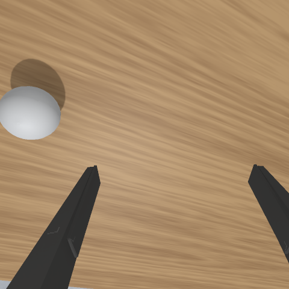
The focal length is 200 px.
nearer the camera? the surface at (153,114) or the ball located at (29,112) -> ball located at (29,112)
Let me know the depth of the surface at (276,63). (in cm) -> 24.2
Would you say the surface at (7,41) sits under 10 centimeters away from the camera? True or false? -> false
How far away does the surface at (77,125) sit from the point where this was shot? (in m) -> 0.271
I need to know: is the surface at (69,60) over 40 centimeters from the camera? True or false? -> false
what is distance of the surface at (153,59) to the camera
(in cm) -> 23.5
